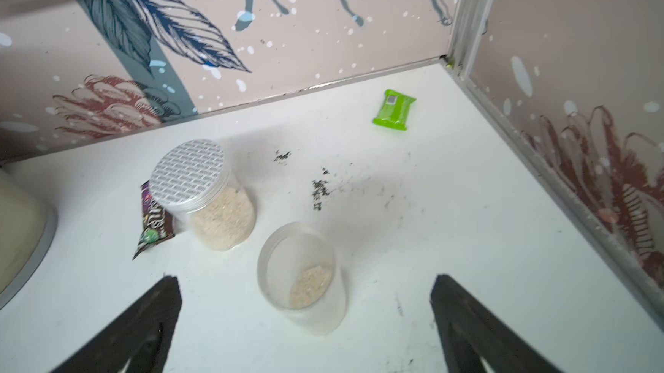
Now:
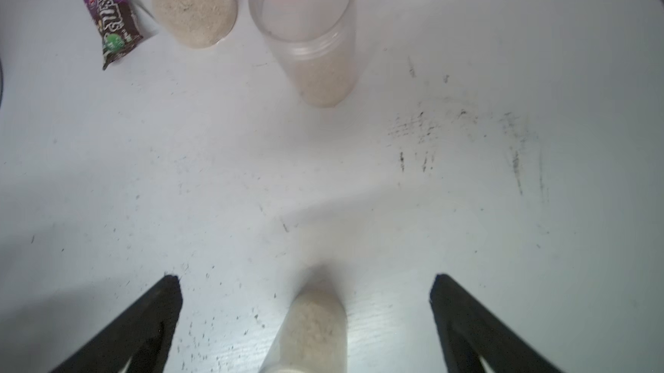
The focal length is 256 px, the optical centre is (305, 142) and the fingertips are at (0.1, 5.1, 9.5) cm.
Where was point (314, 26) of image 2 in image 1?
[303, 297]
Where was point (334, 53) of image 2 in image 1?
[321, 312]
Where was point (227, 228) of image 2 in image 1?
out of view
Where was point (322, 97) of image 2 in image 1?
[315, 329]
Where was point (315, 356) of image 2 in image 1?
out of view
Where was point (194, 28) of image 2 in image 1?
[218, 236]
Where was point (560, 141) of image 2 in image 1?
out of view
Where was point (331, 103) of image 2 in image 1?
[323, 333]
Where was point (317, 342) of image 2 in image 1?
out of view
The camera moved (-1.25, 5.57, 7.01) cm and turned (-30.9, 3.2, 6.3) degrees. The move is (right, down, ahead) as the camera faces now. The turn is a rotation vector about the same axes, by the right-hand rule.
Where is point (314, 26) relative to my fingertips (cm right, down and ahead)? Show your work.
Match in image 1: (303, 297)
Lens distortion: small, but non-square pixels can throw off triangulation
Depth by eye ≈ 14.5 cm
Right of the camera ≈ 0.5 cm
Down from the camera ≈ -6.1 cm
From the fingertips = (right, down, depth) − fingertips = (0.5, -6.1, 14.5) − (0.1, 5.1, 9.5) = (0.4, -11.2, 5.0) cm
If I closed now, would that point be between the fingertips? no
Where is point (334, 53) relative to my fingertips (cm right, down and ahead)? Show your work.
Match in image 1: (321, 312)
Lens distortion: small, but non-square pixels can throw off triangulation
Depth by eye ≈ 16.7 cm
Right of the camera ≈ 1.9 cm
Down from the camera ≈ -5.4 cm
From the fingertips = (right, down, depth) − fingertips = (1.9, -5.4, 16.7) − (0.1, 5.1, 9.5) = (1.8, -10.5, 7.2) cm
If I closed now, would that point be between the fingertips? no
